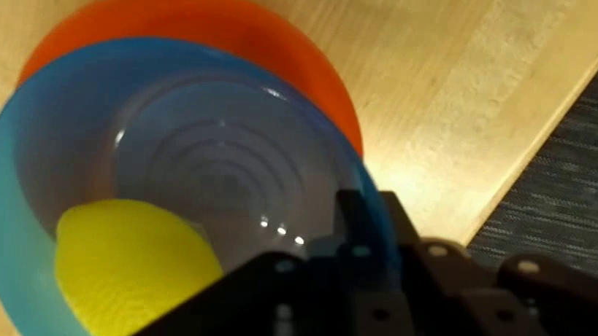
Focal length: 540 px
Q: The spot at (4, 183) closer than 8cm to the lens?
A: nope
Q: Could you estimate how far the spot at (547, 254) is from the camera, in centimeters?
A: That's 147.2cm.
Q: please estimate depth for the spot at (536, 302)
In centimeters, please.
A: Around 11.5cm.
